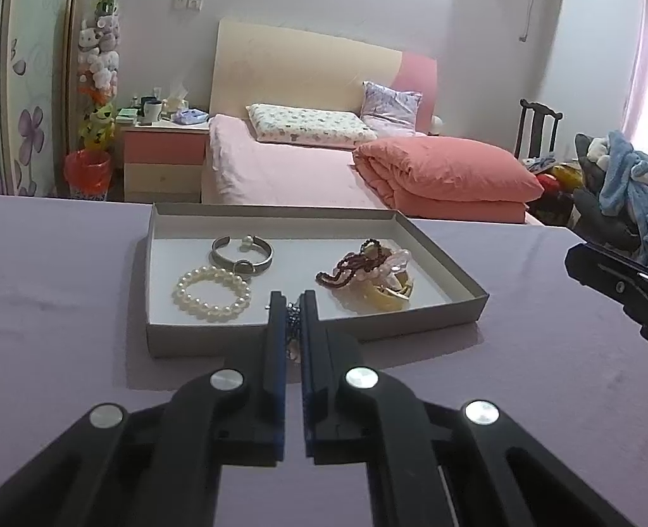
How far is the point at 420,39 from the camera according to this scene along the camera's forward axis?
7.380 feet

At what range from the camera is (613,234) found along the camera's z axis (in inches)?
63.84

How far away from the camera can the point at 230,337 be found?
28.2 centimetres

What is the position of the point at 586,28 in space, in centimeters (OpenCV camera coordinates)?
(211.0, -169.1, 208.1)

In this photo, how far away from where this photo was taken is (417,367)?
0.326 meters

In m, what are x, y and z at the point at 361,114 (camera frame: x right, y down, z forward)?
(0.240, -0.910, 2.279)

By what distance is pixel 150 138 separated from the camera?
174.6 cm

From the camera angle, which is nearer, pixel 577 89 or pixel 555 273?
pixel 555 273

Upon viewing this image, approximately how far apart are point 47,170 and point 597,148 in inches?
120.20

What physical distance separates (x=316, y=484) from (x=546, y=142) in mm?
3098

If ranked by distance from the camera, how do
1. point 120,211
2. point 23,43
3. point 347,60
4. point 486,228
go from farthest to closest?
point 347,60 → point 23,43 → point 486,228 → point 120,211

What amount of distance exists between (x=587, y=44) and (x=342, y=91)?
80.27 inches

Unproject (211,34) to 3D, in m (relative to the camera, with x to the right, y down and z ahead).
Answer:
(-0.626, -1.275, 1.845)

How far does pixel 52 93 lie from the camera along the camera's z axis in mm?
1514

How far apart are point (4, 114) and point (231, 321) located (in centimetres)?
142.3

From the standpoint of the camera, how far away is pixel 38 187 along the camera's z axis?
1.493m

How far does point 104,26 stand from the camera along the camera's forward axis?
145.4 cm

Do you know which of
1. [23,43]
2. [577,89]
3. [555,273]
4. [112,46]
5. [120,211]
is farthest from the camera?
[577,89]

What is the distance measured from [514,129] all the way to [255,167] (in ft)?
8.125

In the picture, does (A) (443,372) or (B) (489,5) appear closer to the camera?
(A) (443,372)

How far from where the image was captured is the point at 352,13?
202.6 centimetres

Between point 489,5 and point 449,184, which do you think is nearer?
point 449,184

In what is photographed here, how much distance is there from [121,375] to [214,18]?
2.168 m
